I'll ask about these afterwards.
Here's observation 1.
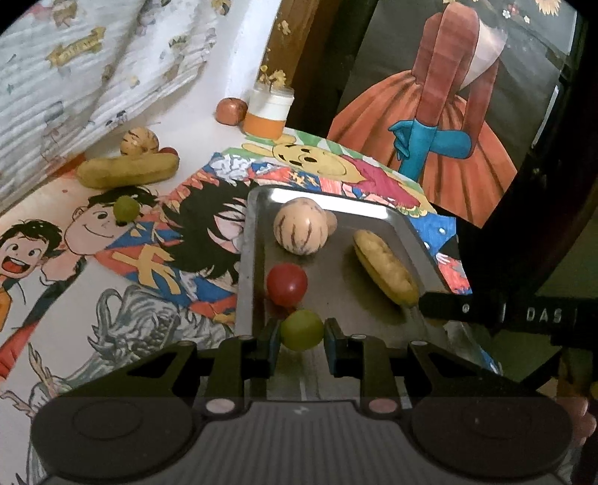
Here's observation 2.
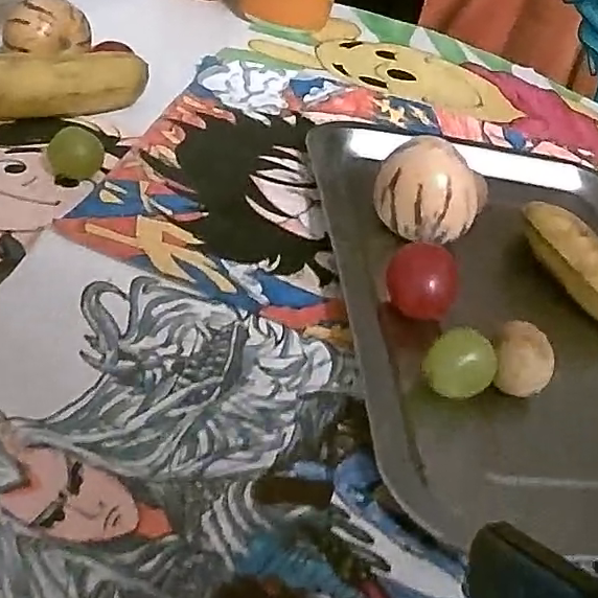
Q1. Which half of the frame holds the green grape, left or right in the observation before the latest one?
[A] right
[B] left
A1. B

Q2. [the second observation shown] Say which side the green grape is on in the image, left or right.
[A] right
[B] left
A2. A

